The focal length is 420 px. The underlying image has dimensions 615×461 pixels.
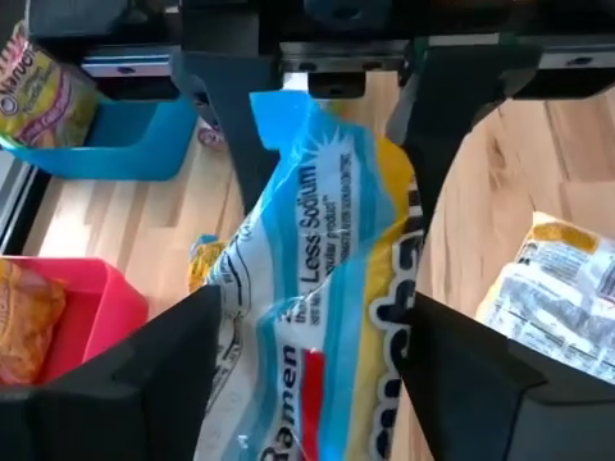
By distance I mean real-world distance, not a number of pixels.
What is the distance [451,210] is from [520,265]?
0.071 m

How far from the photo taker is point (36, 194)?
435mm

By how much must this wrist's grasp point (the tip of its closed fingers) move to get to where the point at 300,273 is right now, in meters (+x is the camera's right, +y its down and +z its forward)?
(-0.002, -0.011, -0.020)

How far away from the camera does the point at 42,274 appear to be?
33.9 cm

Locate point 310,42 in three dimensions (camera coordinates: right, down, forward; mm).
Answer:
(1, -56, 124)

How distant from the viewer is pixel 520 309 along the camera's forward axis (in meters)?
0.259

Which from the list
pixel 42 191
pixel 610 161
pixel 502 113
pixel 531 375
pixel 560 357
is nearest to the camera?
pixel 531 375

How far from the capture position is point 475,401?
7.2 centimetres

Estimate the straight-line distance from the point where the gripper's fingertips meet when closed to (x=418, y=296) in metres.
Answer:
0.027

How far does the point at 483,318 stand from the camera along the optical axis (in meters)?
0.273

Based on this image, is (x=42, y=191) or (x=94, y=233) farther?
(x=42, y=191)

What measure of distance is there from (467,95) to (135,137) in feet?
1.366

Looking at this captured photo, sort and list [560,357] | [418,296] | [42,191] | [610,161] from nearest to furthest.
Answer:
[418,296]
[560,357]
[610,161]
[42,191]

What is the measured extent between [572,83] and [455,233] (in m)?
0.180

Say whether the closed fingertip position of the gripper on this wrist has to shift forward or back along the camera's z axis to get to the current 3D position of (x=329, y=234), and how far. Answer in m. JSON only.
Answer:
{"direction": "back", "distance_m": 0.022}

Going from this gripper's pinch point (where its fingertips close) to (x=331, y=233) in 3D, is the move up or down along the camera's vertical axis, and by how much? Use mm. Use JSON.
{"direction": "up", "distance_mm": 19}

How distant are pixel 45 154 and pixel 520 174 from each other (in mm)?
423

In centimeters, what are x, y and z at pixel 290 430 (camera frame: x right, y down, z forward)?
(-0.4, 4.4, 9.0)

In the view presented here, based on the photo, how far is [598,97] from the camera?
34.0 centimetres

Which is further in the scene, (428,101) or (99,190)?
(99,190)

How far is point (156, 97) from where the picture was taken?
16.2 cm

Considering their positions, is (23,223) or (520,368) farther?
(23,223)

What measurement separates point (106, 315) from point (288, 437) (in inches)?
9.69

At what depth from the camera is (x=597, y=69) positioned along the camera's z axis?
13.9cm

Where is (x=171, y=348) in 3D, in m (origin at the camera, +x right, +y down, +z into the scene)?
(-0.023, 0.020, 0.067)

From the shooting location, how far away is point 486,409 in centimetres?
7.0

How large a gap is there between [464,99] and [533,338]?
0.194 meters
